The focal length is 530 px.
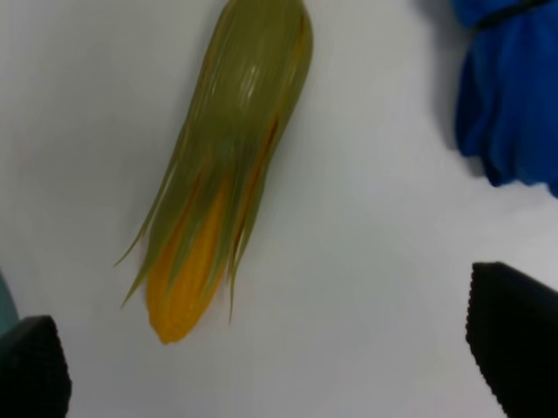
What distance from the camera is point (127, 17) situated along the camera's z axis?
0.886ft

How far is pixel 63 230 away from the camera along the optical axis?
0.28 m

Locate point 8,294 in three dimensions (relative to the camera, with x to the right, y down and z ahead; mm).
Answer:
(-143, 45, 281)

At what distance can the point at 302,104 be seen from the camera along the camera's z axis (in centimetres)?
25.5

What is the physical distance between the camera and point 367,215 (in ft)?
0.82

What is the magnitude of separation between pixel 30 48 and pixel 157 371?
17.9cm

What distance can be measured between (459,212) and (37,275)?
0.21 m

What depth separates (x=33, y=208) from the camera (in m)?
0.28

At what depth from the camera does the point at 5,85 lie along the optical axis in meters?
0.28

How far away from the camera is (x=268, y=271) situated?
258mm

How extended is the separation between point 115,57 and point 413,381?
21.5 cm

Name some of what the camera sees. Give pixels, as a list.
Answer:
- corn [248, 83]

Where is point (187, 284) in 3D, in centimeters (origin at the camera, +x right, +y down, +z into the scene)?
(-4.5, 3.7, 25.9)

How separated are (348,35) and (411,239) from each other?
0.10m

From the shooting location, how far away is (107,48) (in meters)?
0.27
